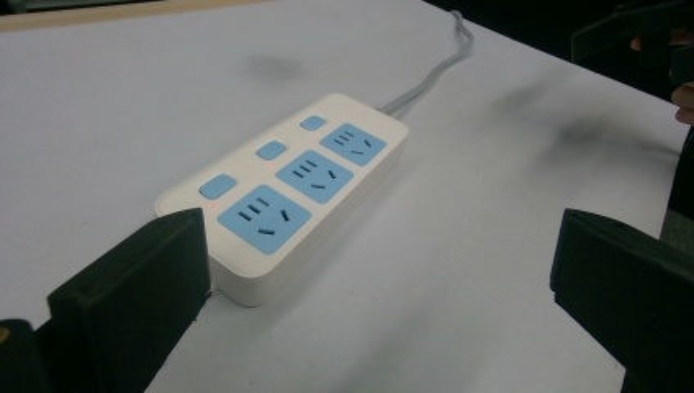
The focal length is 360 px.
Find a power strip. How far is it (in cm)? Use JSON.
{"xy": [285, 192], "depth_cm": 19.2}
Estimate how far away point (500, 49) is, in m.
0.48
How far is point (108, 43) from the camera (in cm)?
32.6
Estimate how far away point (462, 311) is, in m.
0.19
